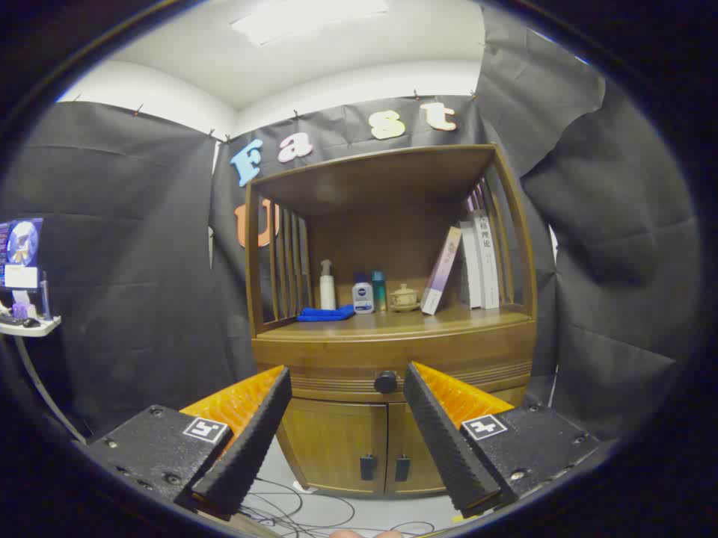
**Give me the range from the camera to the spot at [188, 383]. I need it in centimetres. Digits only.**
82

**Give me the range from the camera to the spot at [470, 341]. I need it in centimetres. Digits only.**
36

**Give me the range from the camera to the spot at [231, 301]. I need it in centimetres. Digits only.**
111

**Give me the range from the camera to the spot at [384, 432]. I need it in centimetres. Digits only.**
36

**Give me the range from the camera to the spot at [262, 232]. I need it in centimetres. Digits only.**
110

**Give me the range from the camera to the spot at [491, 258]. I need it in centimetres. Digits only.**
52

